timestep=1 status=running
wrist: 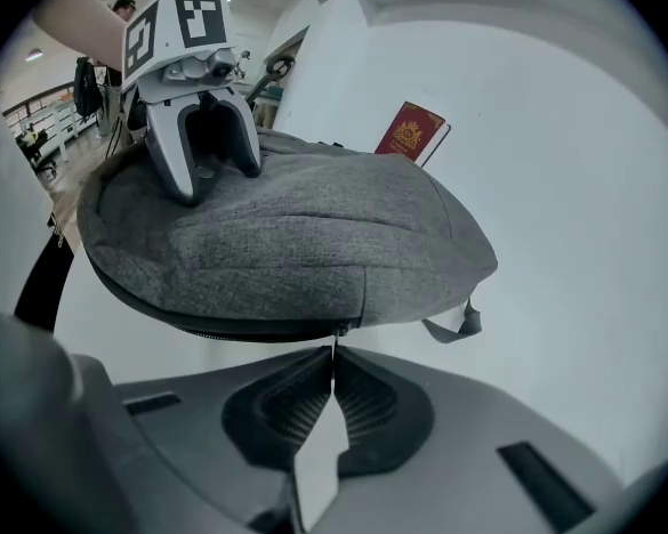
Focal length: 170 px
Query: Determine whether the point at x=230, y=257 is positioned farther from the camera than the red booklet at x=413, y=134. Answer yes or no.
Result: No.
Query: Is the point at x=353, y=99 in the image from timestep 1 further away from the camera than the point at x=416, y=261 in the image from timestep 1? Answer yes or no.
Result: Yes.
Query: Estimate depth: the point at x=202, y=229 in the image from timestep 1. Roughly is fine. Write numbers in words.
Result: Four inches.
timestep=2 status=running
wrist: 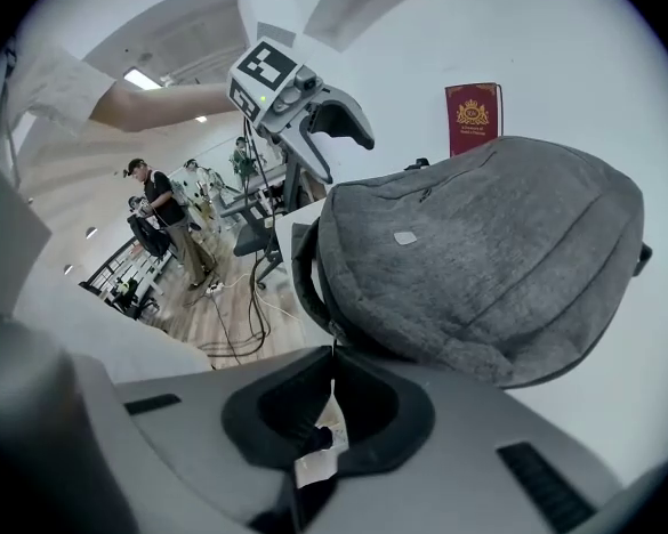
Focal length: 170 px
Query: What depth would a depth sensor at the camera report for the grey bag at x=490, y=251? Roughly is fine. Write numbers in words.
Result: Five inches.
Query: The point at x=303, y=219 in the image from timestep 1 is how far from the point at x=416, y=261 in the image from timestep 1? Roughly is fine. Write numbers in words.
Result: Three inches.
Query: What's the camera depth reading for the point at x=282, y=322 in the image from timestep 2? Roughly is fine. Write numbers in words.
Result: Forty-eight inches.
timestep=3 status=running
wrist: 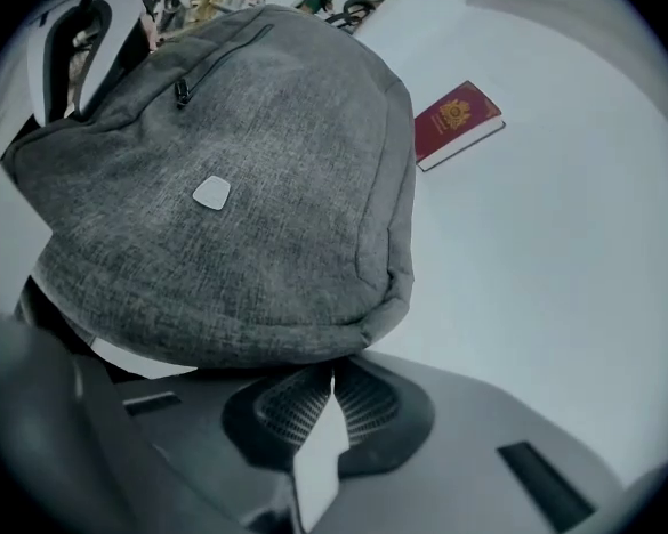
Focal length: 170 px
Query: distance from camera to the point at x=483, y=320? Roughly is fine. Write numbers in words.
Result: Nine inches.
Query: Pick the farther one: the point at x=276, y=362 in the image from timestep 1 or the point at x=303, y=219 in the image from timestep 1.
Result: The point at x=303, y=219 in the image from timestep 1.
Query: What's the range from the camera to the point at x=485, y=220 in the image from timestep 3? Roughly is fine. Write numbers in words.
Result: Ten inches.
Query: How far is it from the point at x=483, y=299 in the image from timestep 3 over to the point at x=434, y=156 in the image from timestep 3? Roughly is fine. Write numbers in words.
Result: Twelve inches.
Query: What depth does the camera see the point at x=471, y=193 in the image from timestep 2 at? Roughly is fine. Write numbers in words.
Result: Seven inches.
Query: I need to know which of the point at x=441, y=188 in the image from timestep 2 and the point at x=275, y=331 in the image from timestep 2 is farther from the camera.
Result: The point at x=275, y=331 in the image from timestep 2.
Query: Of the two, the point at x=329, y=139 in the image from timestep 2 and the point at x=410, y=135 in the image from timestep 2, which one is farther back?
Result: The point at x=329, y=139 in the image from timestep 2.
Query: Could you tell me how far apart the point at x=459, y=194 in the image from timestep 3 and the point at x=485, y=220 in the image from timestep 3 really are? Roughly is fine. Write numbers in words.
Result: Three inches.
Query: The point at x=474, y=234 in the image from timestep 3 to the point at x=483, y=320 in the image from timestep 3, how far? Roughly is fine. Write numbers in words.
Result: Six inches.
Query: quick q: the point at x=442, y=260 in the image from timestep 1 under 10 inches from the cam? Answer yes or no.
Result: Yes.
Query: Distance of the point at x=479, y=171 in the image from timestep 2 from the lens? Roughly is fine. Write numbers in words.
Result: Seven inches.
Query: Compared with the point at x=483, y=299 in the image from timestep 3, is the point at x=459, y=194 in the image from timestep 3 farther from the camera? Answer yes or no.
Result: Yes.
